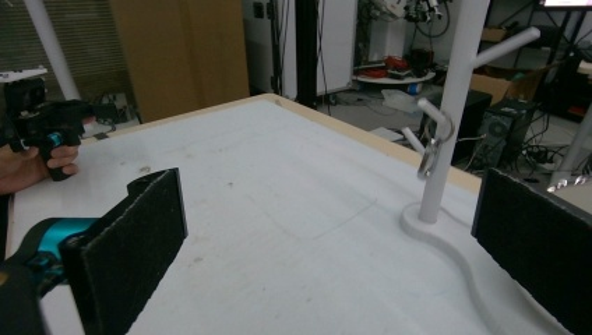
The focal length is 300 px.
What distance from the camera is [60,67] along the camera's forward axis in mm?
2061

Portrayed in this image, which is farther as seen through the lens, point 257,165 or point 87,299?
point 257,165

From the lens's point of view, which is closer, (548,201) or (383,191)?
(548,201)

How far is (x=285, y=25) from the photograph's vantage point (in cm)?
183.4

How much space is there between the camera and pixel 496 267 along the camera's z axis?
0.953 ft

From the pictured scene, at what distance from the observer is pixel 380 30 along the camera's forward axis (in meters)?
3.008

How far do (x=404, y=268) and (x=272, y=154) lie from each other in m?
0.298

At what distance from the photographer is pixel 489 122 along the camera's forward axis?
156.8 centimetres

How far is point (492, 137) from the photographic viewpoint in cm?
157.3

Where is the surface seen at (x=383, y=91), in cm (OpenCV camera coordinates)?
(86.0, -75.0, 295.4)

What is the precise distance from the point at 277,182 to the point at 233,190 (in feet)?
0.212

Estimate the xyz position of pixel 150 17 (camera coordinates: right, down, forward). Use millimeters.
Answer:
(-857, -891, 1776)

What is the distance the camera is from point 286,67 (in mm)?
1945

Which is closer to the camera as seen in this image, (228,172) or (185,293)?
(185,293)

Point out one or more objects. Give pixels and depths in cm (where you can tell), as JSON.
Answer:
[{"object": "small metal ring", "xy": [427, 159]}, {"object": "stand post", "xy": [447, 119], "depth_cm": 28.4}]

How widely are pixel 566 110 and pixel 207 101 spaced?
2.574 metres

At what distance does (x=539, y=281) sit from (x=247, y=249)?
11.73 inches

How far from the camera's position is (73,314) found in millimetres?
276
